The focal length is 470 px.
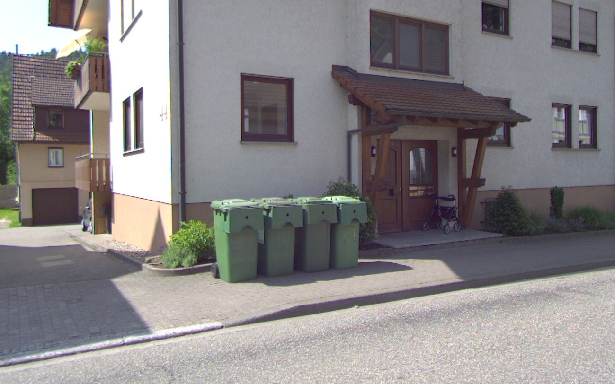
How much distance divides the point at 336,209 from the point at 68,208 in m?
29.7

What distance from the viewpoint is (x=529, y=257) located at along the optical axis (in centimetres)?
840

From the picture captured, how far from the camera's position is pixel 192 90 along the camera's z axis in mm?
8057

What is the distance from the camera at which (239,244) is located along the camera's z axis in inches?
250

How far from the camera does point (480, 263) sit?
7.87m

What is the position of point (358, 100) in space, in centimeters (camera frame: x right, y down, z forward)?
(102, -179, 954)

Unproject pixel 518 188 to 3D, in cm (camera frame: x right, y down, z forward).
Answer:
(572, -10, 1316)

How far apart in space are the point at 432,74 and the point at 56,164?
2803 centimetres

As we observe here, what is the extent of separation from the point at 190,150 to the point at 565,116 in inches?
457

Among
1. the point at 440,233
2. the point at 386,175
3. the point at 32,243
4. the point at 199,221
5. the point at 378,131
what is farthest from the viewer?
the point at 32,243

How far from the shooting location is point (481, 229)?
1053cm

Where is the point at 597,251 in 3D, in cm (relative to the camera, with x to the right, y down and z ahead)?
(549, 107, 933)

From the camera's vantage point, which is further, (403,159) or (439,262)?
(403,159)

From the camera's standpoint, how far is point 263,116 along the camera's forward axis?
43.2 feet

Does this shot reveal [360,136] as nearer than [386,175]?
Yes

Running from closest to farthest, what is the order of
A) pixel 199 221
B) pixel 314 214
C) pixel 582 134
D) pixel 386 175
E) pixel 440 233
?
pixel 314 214, pixel 199 221, pixel 440 233, pixel 386 175, pixel 582 134

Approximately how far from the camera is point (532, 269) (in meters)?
7.93

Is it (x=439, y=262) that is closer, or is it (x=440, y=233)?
(x=439, y=262)

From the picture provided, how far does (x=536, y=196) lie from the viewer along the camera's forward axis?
13.6 m

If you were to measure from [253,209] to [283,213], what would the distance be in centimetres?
50

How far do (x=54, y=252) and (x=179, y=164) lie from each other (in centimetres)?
401

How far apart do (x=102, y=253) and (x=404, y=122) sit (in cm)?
694

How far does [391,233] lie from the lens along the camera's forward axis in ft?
33.8
